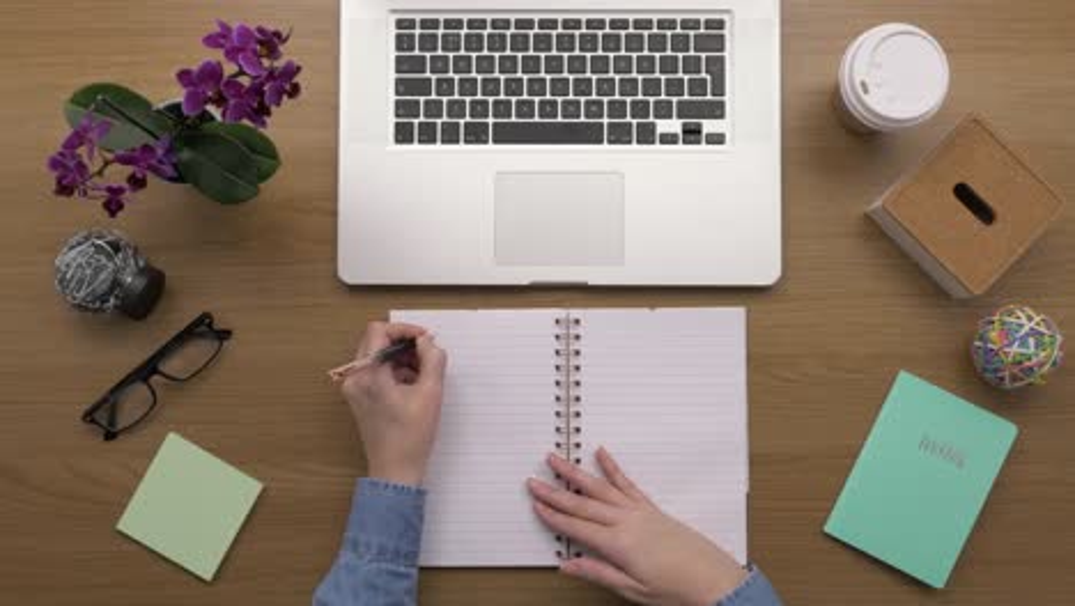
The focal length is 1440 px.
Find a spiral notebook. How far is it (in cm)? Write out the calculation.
Location: (577, 414)
Edge pixels: (435, 455), (743, 391)
Span in the image = √((743 − 435)² + (455 − 391)²) = 315 px
Real span ≈ 25.7 cm
Depth = focal length × real span ÷ span in the image = 1440 × 25.7 ÷ 315 = 117.5 cm
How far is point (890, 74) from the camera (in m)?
1.144
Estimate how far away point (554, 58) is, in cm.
118.2
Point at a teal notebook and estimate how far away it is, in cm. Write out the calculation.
Location: (922, 480)
Edge pixels: (883, 561), (959, 398)
Span in the image = √((959 − 883)² + (561 − 398)²) = 180 px
Real span ≈ 14.6 cm
Depth = focal length × real span ÷ span in the image = 1440 × 14.6 ÷ 180 = 116.8 cm
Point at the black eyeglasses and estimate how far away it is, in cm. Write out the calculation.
Location: (164, 366)
Edge pixels: (97, 425), (226, 329)
Span in the image = √((226 − 97)² + (425 − 329)²) = 161 px
Real span ≈ 13.2 cm
Depth = focal length × real span ÷ span in the image = 1440 × 13.2 ÷ 161 = 118.1 cm
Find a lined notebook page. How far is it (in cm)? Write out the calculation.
Location: (490, 439)
Edge pixels: (483, 565), (499, 311)
Span in the image = √((499 − 483)² + (565 − 311)²) = 255 px
Real span ≈ 20.8 cm
Depth = focal length × real span ÷ span in the image = 1440 × 20.8 ÷ 255 = 117.5 cm
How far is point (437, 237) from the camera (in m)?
1.177
